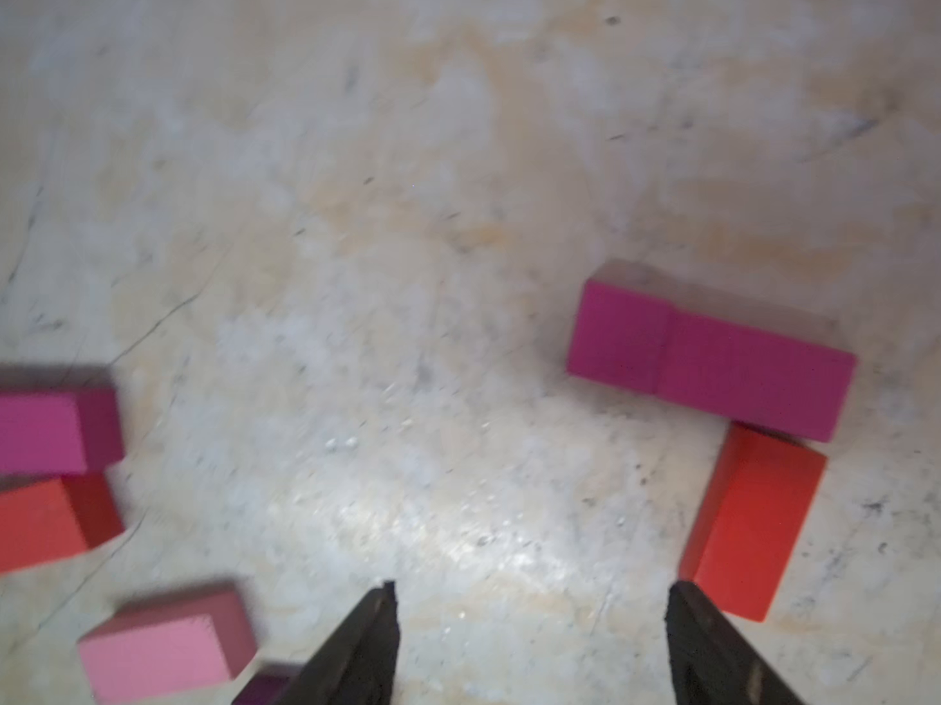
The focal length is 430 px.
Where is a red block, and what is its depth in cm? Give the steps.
Position in the image: (35, 524)
Edges: (17, 488), (38, 564)
Span in pixels = sqrt((38 - 17)^2 + (564 - 488)^2) = 79 px
Physical span ≈ 2.9 cm
Distance from the camera = focal length * physical span / span in pixels = 430 * 2.9 / 79 = 15.8 cm
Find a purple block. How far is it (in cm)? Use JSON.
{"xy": [246, 701], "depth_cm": 17.6}
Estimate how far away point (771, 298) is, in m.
0.16
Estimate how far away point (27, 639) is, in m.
0.19
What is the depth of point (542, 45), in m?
0.15
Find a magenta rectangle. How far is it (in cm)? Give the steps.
Position in the image: (31, 433)
Edges: (25, 392), (27, 473)
Span in pixels = sqrt((27 - 25)^2 + (473 - 392)^2) = 81 px
Physical span ≈ 2.9 cm
Distance from the camera = focal length * physical span / span in pixels = 430 * 2.9 / 81 = 15.4 cm
